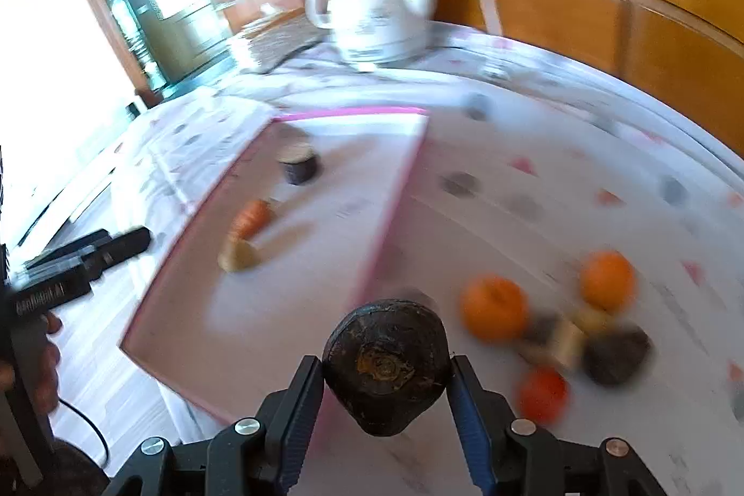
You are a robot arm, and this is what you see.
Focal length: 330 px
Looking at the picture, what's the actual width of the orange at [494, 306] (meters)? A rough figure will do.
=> 0.04
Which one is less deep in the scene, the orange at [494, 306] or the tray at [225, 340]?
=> orange
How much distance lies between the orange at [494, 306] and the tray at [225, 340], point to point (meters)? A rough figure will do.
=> 0.19
